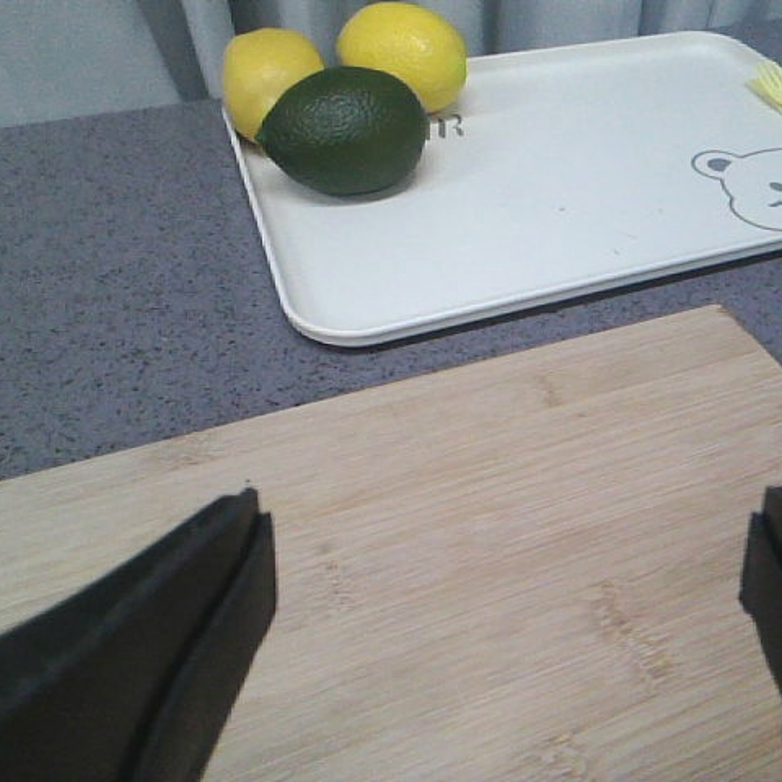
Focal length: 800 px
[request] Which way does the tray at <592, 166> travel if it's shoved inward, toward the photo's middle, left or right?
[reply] Left
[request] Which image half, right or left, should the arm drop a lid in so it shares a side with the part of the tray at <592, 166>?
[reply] Right
